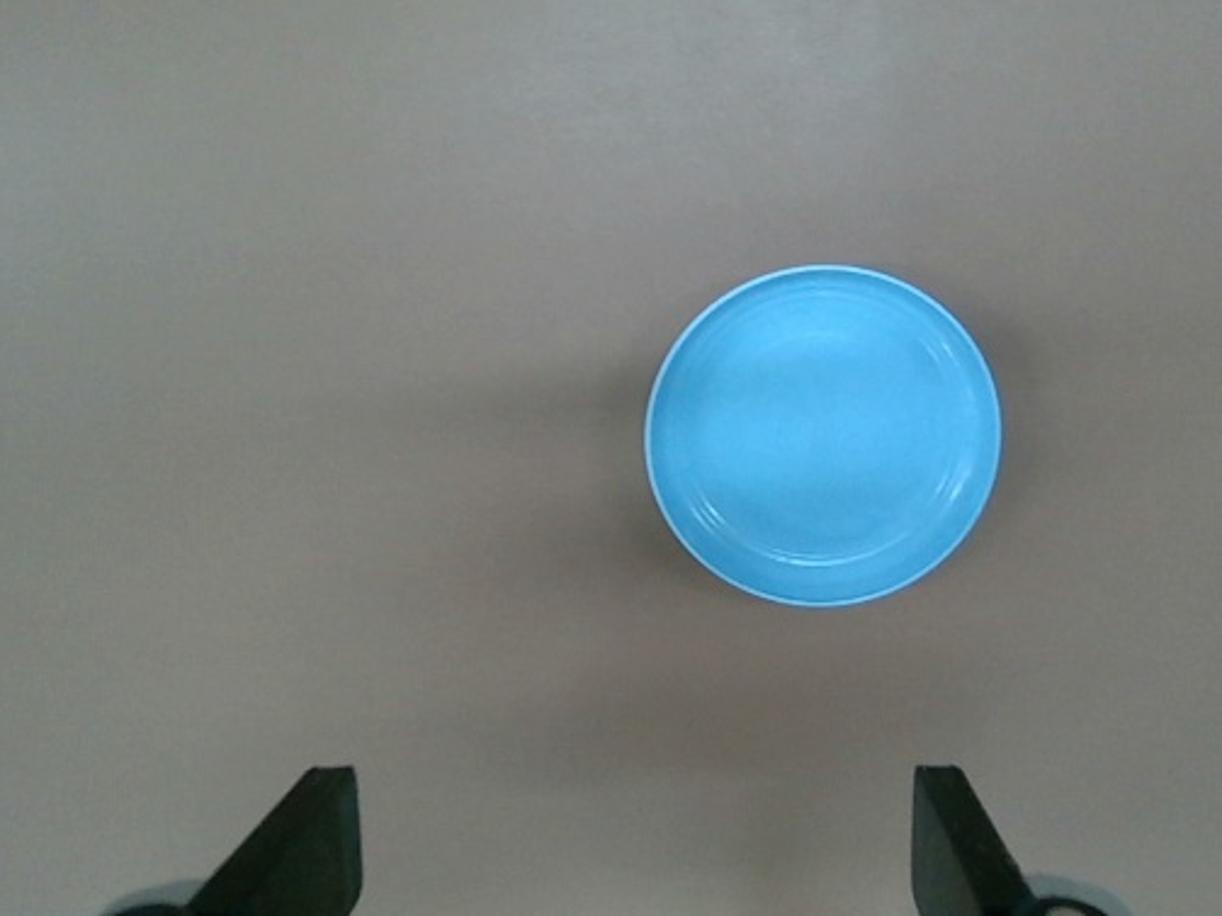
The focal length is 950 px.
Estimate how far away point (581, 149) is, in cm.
51.2
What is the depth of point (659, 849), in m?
0.623
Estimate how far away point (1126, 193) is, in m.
0.509
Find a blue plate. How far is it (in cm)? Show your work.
Location: (822, 414)
Endpoints: (647, 436), (999, 436)
Size in pixels = 999 − 647 = 352 px
Real size ≈ 19.6 cm
Depth = focal length × real size ÷ size in pixels = 950 × 19.6 ÷ 352 = 52.9 cm
